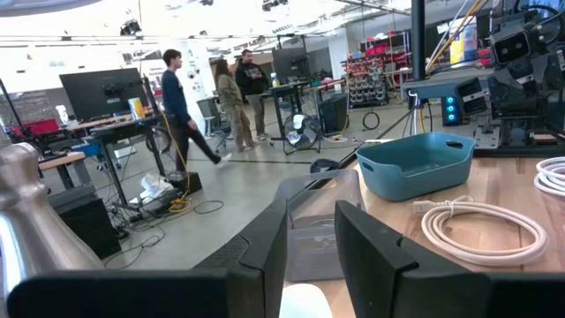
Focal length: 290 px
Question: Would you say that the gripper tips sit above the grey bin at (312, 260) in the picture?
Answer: Yes.

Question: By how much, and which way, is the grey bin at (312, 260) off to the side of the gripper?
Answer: Best guess: 25 mm right.

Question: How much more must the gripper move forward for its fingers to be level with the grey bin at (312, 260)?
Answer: Approximately 210 mm.

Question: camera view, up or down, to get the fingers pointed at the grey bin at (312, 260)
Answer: The gripper should go down.

